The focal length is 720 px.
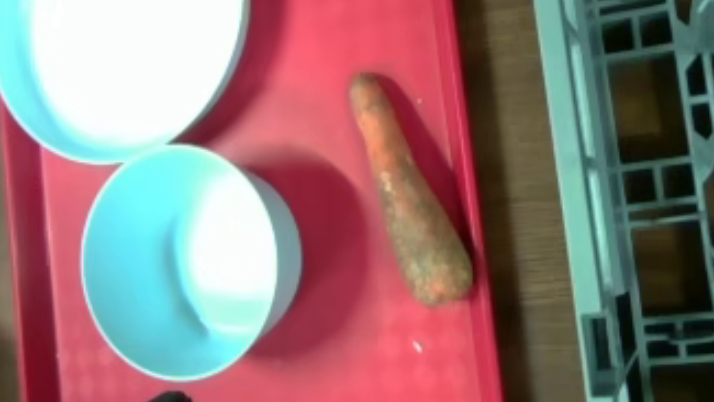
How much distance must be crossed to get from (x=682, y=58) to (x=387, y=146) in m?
0.15

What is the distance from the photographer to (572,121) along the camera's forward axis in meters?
0.25

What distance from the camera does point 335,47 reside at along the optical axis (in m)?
0.40

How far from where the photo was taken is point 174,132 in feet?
1.38

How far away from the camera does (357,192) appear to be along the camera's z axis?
0.39m

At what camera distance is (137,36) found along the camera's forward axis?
0.45m

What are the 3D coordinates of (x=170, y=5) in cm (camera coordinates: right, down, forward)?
(-10.8, -11.6, 44.0)

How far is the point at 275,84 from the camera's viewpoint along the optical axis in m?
0.41

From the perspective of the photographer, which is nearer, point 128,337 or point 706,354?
point 706,354

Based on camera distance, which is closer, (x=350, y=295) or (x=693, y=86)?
(x=693, y=86)

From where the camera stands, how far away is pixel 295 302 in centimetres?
40.7

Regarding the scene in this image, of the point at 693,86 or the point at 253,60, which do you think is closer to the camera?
the point at 693,86

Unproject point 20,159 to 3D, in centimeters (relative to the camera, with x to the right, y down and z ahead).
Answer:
(-20.7, -2.7, 48.4)

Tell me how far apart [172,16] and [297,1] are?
8.2 cm

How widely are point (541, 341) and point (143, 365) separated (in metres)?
0.20

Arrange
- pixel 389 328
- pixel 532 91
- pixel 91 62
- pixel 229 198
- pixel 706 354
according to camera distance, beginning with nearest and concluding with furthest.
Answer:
pixel 706 354 → pixel 532 91 → pixel 389 328 → pixel 229 198 → pixel 91 62

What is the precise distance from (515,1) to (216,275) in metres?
0.23

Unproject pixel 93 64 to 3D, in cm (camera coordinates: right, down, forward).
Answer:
(-15.9, -8.4, 46.5)

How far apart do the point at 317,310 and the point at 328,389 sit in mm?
43

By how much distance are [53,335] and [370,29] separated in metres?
0.28

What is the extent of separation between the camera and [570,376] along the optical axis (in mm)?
344

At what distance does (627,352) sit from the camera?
11.46 inches

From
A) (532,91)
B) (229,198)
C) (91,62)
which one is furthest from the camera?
(91,62)
